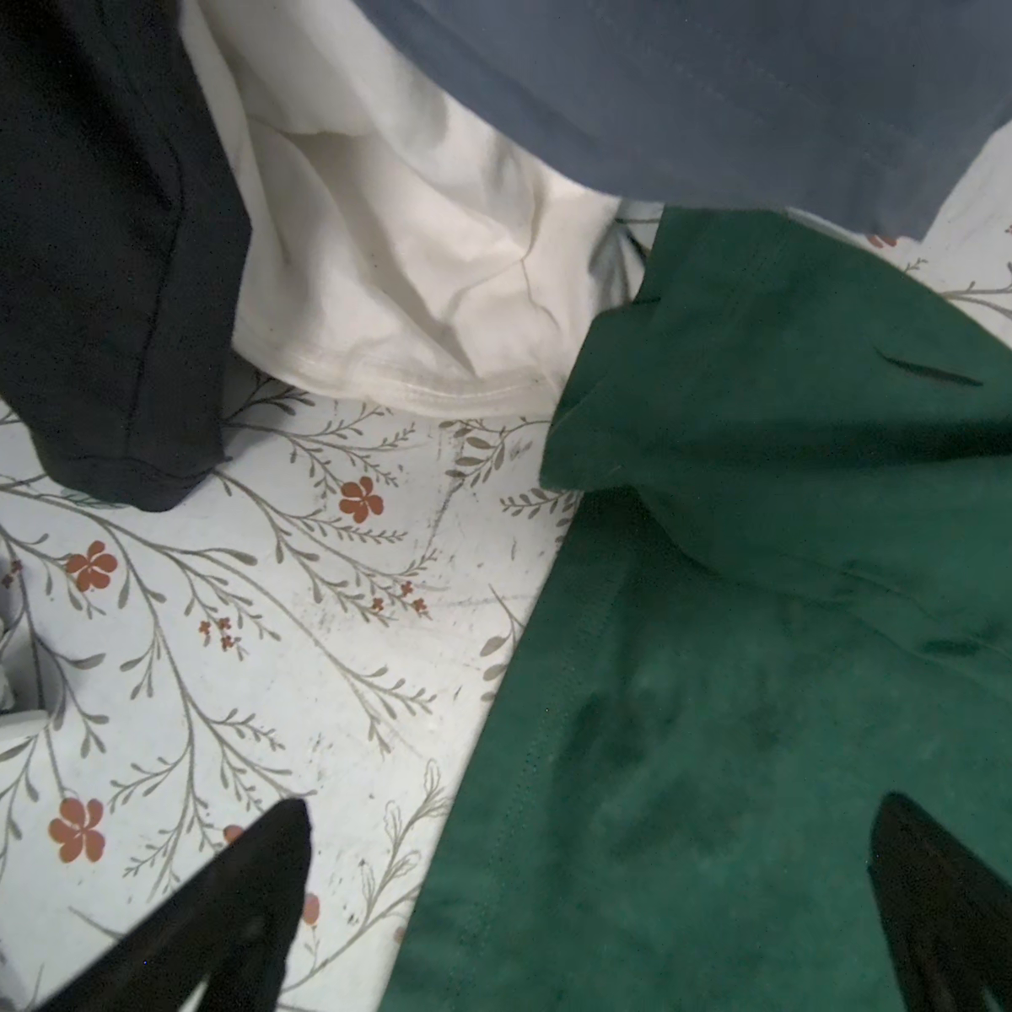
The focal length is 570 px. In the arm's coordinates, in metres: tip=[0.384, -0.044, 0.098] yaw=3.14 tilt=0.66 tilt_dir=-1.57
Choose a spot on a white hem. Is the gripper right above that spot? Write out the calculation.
White hem: pixel (416, 395)
Spot straight below the gripper: (583, 740)
Offset right in the picture ≈ -0.052 m
Offset up in the picture ≈ 0.098 m
Picture right, in the arm's axes = (cos(yaw), sin(yaw)) = (cos(3.14), sin(3.14)) = (-1.000, 0.002)
Picture up, in the arm's axes = (-sin(yaw), cos(yaw)) = (-0.002, -1.000)
Move = offset right × picture right + offset up × picture up = -0.052 × (-1.000, 0.002) + 0.098 × (-0.002, -1.000) = (0.052, -0.098) m
Goal = tip + move = (0.384, -0.044) + (0.052, -0.098) = (0.436, -0.142) m
Length of the move = √(0.052² + (-0.098)²) = 0.111 m
Lined up (within 0.02 m)? 0.111 ≥ 0.02, so no
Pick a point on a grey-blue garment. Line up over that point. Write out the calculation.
Grey-blue garment: pixel (740, 96)
Spot straight below the gripper: (583, 740)
Offset right in the picture ≈ 0.027 m
Offset up in the picture ≈ 0.114 m
Picture right, in the arm's axes = (cos(yaw), sin(yaw)) = (cos(3.14), sin(3.14)) = (-1.000, 0.002)
Picture up, in the arm's axes = (-sin(yaw), cos(yaw)) = (-0.002, -1.000)
Move = offset right × picture right + offset up × picture up = 0.027 × (-1.000, 0.002) + 0.114 × (-0.002, -1.000) = (-0.027, -0.114) m
Goal = tip + move = (0.384, -0.044) + (-0.027, -0.114) = (0.357, -0.158) m
Length of the move = √((-0.027)² + (-0.114)²) = 0.117 m
Lined up before the move (within 0.02 m)? 0.117 ≥ 0.02, so no
